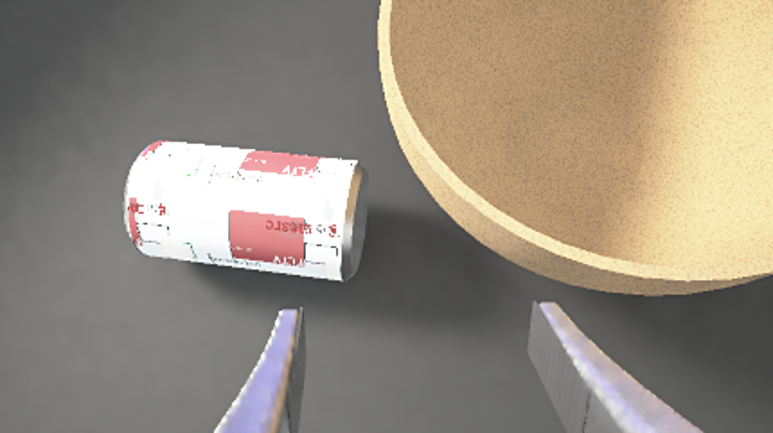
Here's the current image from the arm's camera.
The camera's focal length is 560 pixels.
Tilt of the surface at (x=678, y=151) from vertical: 57°
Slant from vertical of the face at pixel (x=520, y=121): 89°
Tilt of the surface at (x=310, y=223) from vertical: 63°
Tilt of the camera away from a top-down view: 22°
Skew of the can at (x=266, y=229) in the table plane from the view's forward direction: 78°
